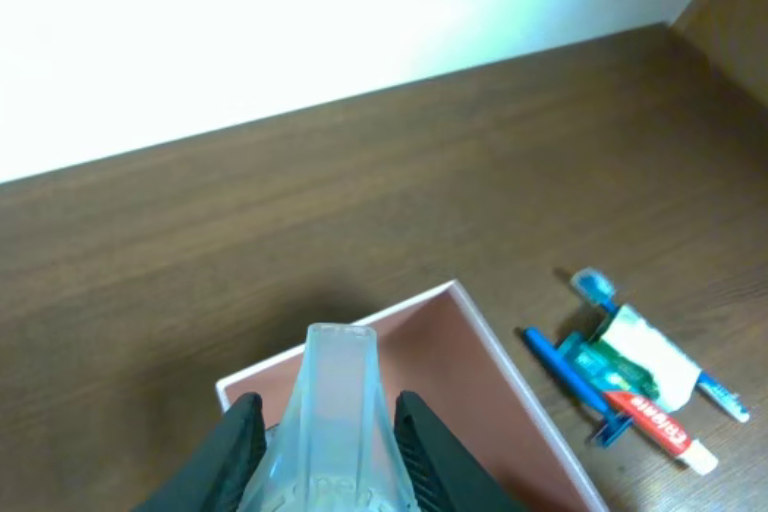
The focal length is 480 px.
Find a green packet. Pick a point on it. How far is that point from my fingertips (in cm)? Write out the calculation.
Where the fingertips would meet: pixel (329, 417), depth ≈ 9.5 cm
Green packet: pixel (614, 374), depth ≈ 42.7 cm
Ahead = object depth − fingertip depth = 42.7 − 9.5 = 33.2 cm
Right of the fingertips ≈ 25.5 cm
Down from the fingertips ≈ 8.0 cm
Distance = √(ahead² + right² + down²) = √(33.2² + 25.5² + 8.0²) = 42.6 cm
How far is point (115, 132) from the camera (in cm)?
47.9
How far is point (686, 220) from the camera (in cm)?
56.1
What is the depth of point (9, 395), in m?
0.37
